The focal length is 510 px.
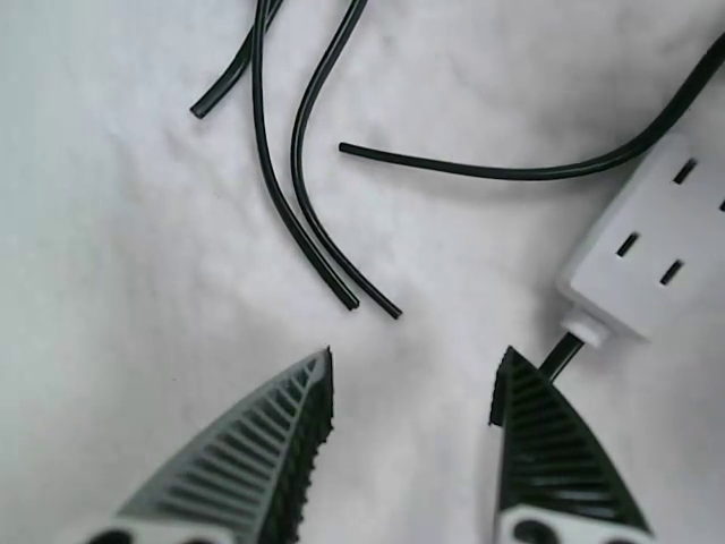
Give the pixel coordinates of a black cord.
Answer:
[508,173]

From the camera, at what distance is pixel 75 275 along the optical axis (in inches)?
7.45

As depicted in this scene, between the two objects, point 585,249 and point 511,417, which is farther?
point 585,249

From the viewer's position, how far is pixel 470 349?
153mm

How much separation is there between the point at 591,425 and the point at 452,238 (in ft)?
0.21

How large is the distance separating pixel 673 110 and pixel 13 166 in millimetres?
230

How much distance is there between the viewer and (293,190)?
17.0cm

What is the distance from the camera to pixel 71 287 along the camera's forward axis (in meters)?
0.19

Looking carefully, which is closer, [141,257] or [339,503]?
[339,503]

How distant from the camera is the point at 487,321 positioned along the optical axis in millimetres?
152

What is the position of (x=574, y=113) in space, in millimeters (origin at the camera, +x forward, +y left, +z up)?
(151, -62, 46)

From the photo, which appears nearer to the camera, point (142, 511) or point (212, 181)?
point (142, 511)

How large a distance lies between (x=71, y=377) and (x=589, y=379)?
0.17 m

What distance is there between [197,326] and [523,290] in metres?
0.11

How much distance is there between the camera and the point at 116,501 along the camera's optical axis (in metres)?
0.18

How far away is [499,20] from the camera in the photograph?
0.519 ft

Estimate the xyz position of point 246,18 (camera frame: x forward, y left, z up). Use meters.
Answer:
(0.180, 0.041, 0.089)

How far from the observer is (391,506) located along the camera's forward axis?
155mm
